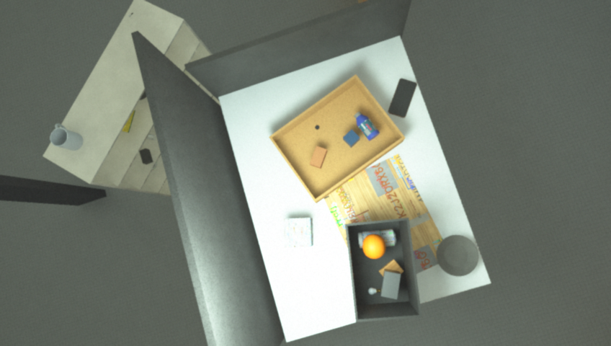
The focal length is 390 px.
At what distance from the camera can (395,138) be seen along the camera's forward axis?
4.854ft

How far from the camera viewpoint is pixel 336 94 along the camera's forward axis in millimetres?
1498

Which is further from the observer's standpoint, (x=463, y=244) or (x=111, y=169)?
(x=111, y=169)

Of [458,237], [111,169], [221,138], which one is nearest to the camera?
[458,237]

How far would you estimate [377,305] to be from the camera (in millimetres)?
1369

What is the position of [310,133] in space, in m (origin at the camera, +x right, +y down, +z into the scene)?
(0.021, -0.152, 1.520)

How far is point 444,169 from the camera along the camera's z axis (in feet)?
4.75

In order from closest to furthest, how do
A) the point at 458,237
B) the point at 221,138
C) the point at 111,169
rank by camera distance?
the point at 458,237
the point at 221,138
the point at 111,169

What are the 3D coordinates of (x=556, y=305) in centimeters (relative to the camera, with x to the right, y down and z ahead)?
(140.7, 74.1, 219.3)

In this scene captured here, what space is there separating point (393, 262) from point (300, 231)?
13.41 inches

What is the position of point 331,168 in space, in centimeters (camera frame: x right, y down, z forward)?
(9.8, -1.8, 149.3)

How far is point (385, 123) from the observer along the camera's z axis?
58.65 inches

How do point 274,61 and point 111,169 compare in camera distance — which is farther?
point 111,169

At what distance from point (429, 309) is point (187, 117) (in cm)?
178.2

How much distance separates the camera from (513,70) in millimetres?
2390

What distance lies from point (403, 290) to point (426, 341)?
1.06 metres

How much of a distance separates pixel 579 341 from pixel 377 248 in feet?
5.51

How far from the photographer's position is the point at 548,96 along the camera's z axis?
234.6cm

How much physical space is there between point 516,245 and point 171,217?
2106 mm

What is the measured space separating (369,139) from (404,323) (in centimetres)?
133.5

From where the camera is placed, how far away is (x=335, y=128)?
4.958ft

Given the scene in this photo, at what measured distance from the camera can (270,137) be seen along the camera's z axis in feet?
4.80

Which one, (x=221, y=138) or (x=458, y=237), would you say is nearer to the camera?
(x=458, y=237)
